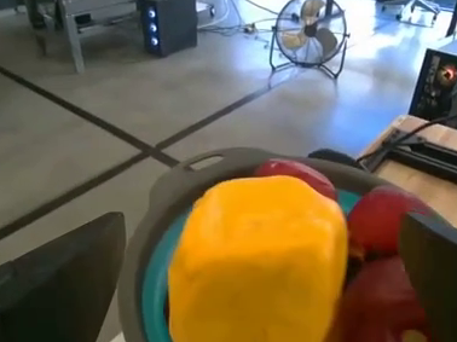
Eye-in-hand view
Prompt: Quick one: in the hand's frame, is the yellow fruit at [260, 266] up or down from the tool line, and how far?
Response: Down 0.029 m

Prompt: Along the tool's pointing axis, how far past the tip is the yellow fruit at [260, 266]?
Response: 0.025 m

